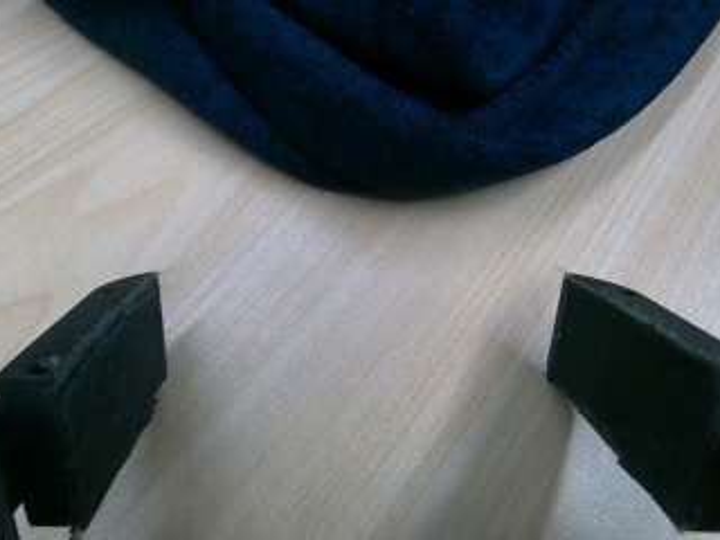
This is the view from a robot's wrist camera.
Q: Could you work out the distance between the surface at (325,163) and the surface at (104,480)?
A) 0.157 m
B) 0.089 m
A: B) 0.089 m
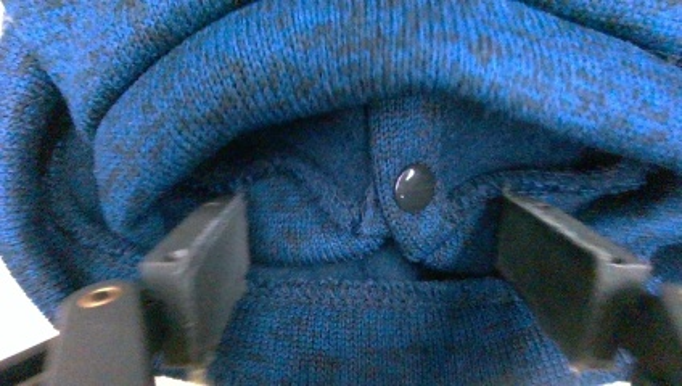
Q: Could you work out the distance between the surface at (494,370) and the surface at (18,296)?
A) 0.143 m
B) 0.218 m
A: A) 0.143 m
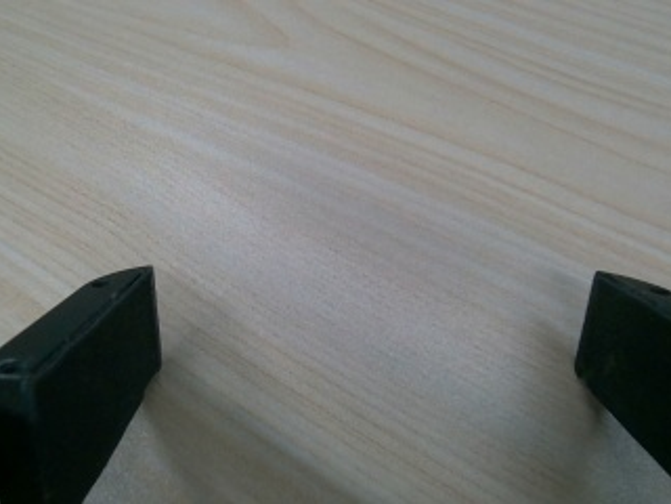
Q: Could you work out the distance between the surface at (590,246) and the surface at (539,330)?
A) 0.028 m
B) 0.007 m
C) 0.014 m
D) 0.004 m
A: A) 0.028 m
